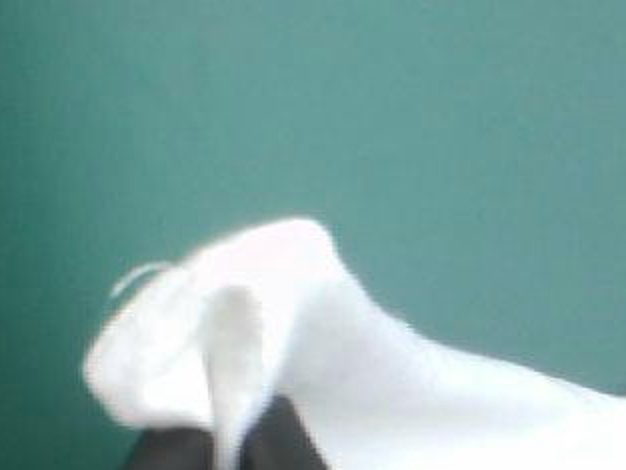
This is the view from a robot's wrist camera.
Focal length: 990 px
The surface at <5, 377> appears at a camera distance of 348mm.
Straight-line distance, the surface at <375, 65> to the surface at <297, 179>: 56mm.
Looking through the camera, the surface at <87, 121> is about 366mm away.
Relative to the camera, the surface at <375, 65> sits at a depth of 389mm.
